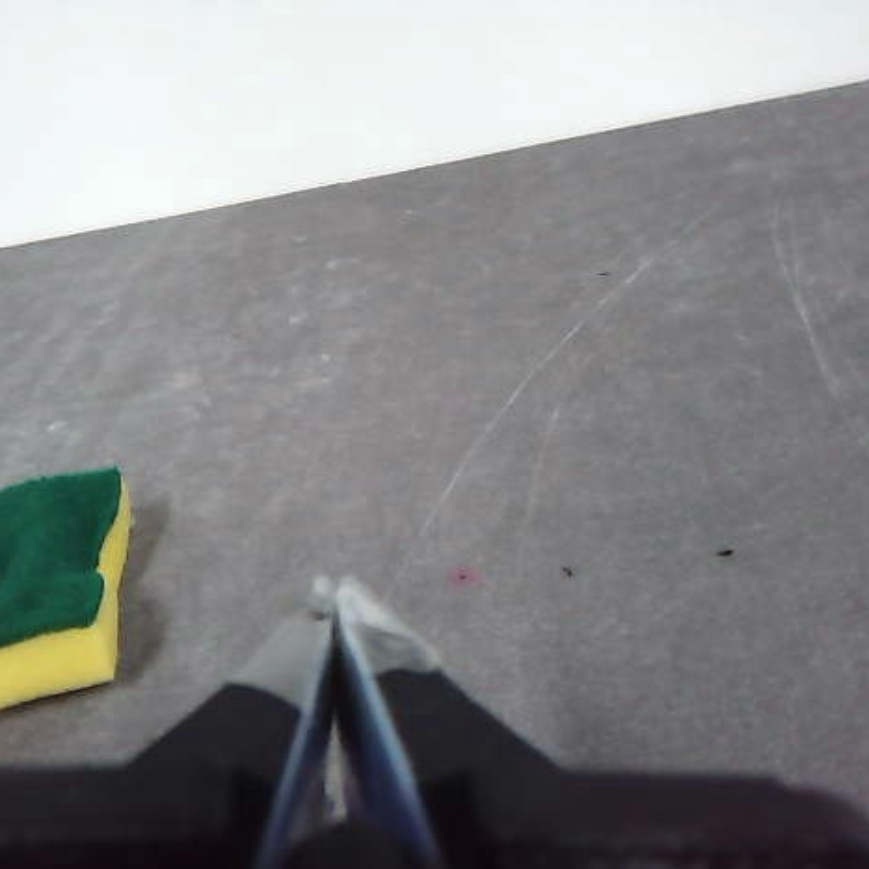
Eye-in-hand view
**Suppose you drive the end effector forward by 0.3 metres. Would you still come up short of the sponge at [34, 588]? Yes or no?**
No

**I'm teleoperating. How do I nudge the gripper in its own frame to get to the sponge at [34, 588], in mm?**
You'd move 107 millimetres to the left, 83 millimetres down and 144 millimetres forward.

